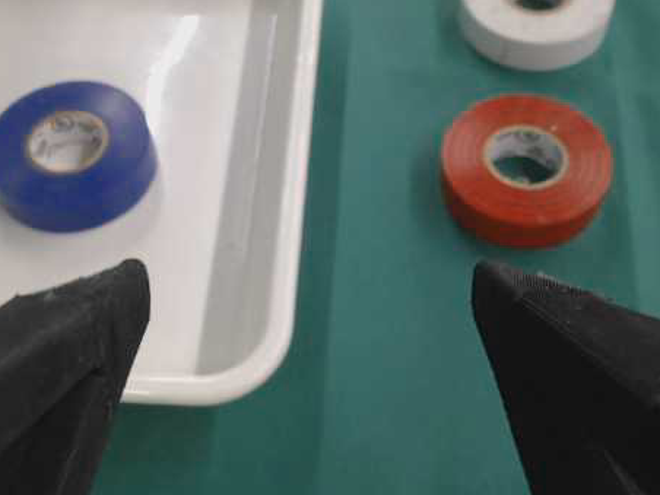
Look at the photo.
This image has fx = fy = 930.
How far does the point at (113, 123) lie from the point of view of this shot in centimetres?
42.0
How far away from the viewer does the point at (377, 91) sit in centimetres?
46.1
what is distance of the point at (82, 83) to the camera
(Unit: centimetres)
43.3
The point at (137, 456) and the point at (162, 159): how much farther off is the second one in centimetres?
8.1
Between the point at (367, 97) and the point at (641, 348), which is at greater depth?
point at (367, 97)
